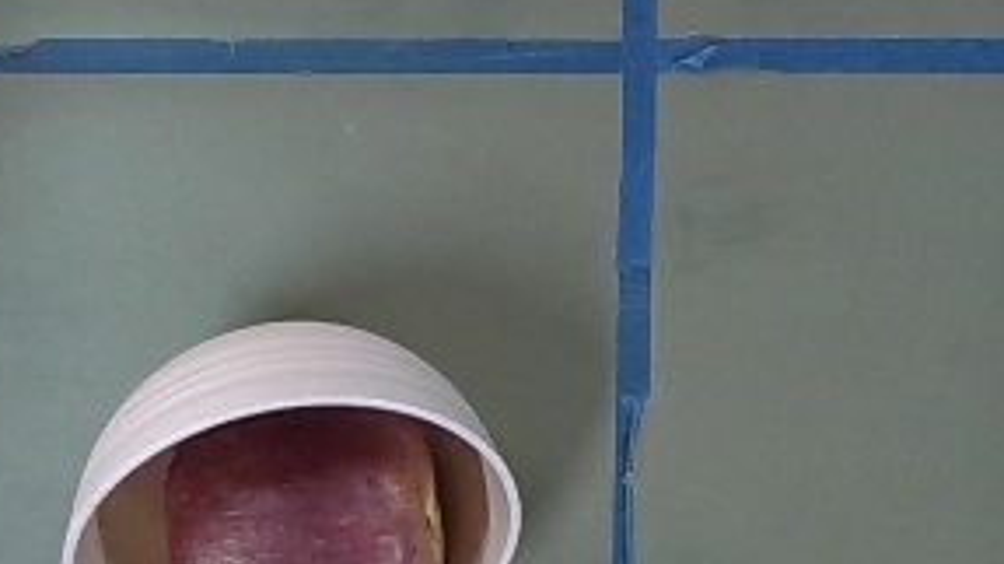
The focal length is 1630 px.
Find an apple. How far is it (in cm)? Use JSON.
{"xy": [302, 513], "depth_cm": 41.9}
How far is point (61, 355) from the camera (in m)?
0.48
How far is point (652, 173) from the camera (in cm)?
48.3
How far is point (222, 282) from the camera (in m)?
0.48
